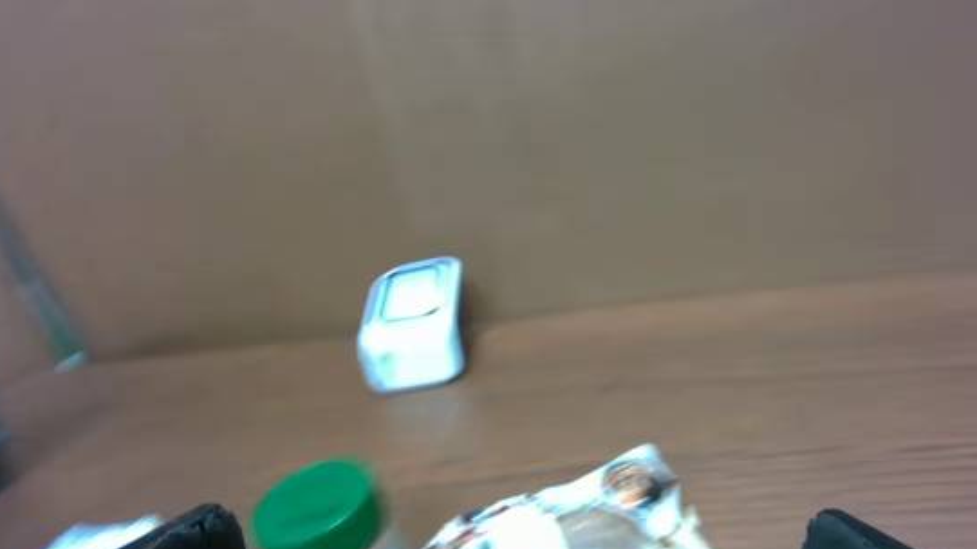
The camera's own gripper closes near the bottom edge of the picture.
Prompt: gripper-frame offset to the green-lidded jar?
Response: left by 9.5 cm, down by 13.8 cm and forward by 13.8 cm

